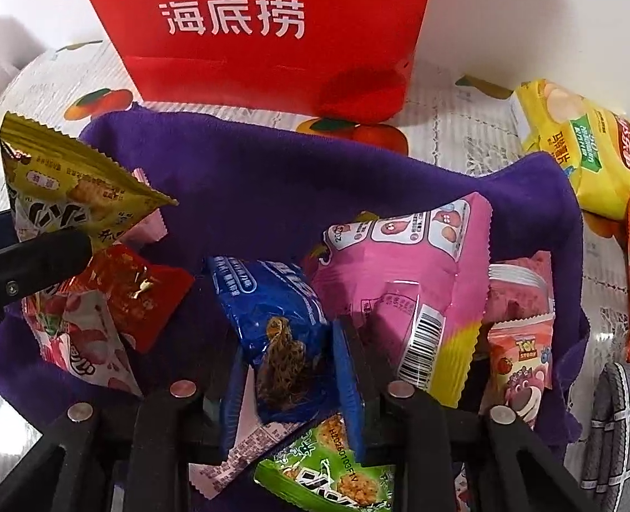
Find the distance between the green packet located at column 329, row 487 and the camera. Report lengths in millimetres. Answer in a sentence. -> Along the camera's viewing axis, the green packet located at column 329, row 487 is 121 mm out.
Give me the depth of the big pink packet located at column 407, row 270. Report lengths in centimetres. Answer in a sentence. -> The big pink packet located at column 407, row 270 is at a depth of 11.9 cm.
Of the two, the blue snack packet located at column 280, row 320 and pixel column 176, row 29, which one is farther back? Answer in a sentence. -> Depth comparison of the blue snack packet located at column 280, row 320 and pixel column 176, row 29: the farther is pixel column 176, row 29.
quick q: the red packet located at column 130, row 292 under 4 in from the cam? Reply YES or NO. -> NO.
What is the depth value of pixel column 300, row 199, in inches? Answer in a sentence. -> Pixel column 300, row 199 has a depth from the camera of 8.0 in.
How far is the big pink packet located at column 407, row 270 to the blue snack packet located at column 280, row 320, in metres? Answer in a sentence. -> Between the big pink packet located at column 407, row 270 and the blue snack packet located at column 280, row 320, the distance is 0.049 m.
